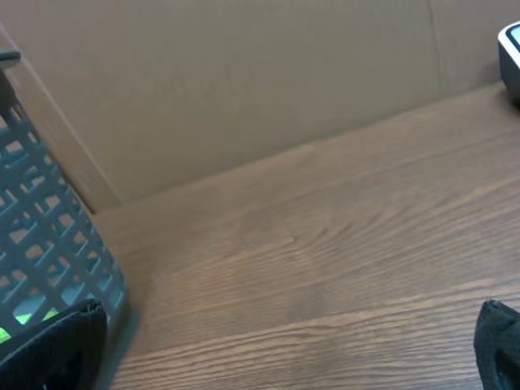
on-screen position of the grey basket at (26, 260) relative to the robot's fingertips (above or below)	above
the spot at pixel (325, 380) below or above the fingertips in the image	below
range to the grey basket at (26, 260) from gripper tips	26 centimeters
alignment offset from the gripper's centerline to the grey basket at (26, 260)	left 20 centimeters; down 9 centimeters
